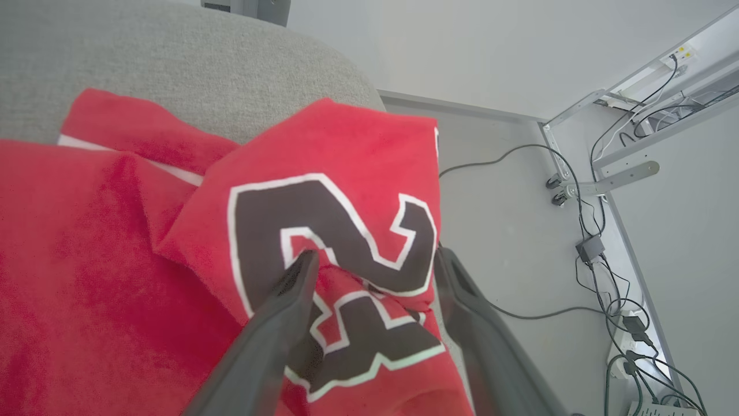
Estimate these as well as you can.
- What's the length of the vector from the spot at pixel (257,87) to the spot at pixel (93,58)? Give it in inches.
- approx. 4.4 inches
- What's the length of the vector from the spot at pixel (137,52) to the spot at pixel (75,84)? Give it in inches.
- approx. 1.8 inches
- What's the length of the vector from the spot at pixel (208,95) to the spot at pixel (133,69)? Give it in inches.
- approx. 2.0 inches
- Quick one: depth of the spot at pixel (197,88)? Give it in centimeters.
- approx. 20.6 centimeters
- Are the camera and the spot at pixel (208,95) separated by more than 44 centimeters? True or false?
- false
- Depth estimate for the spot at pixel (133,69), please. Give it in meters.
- approx. 0.193 meters
